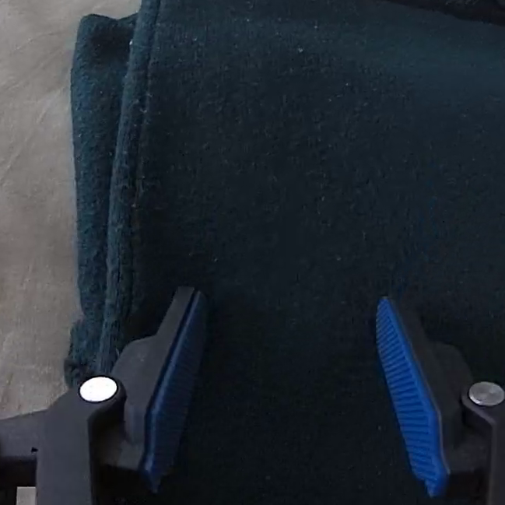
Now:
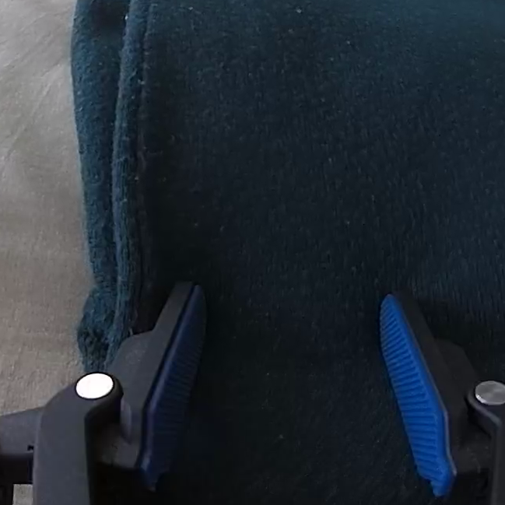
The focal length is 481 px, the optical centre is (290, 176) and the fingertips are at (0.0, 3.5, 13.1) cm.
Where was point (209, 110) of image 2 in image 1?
[208, 144]
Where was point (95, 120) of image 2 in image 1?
[93, 148]
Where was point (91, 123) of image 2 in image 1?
[89, 151]
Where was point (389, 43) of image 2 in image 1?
[386, 89]
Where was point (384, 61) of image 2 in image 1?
[381, 105]
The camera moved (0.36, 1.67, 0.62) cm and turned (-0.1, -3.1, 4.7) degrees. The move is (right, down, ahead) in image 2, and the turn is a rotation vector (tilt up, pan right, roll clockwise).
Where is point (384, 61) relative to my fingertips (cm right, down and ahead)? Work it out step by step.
Match in image 1: (381, 105)
Lens distortion: too large to triangulate
Depth by eye: about 16.6 cm
Right of the camera: about 3.4 cm
Down from the camera: about -4.1 cm
Offset = (right, down, depth) - fingertips = (3.4, -4.1, 16.6) - (0.0, 3.5, 13.1) = (3.4, -7.6, 3.5) cm
Between the fingers? no
